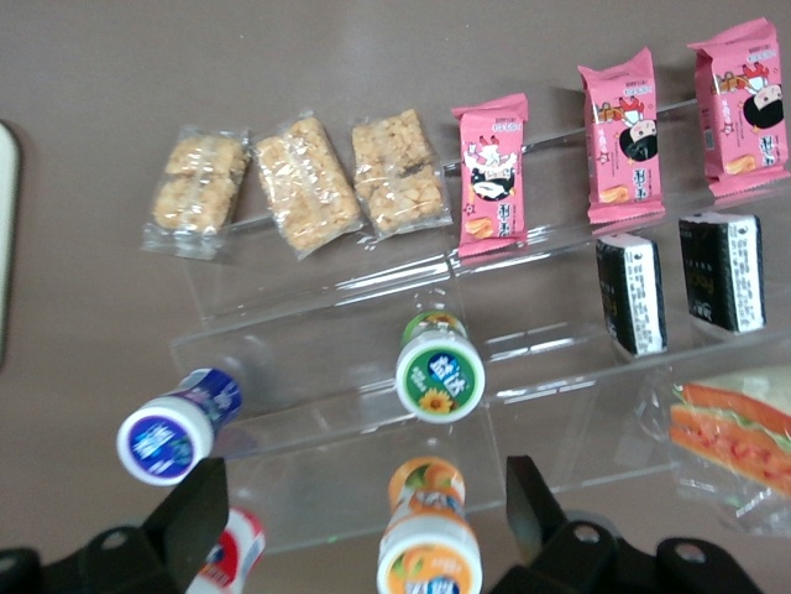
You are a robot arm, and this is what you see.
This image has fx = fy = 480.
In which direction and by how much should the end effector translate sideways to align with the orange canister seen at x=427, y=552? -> 2.3 cm right
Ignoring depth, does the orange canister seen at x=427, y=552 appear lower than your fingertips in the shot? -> yes
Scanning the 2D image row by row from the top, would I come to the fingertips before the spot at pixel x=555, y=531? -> yes
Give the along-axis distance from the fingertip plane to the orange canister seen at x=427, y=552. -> roughly 7.7 cm
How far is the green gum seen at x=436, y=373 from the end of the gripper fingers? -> roughly 14.2 cm
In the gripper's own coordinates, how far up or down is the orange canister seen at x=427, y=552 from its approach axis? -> 8.8 cm down
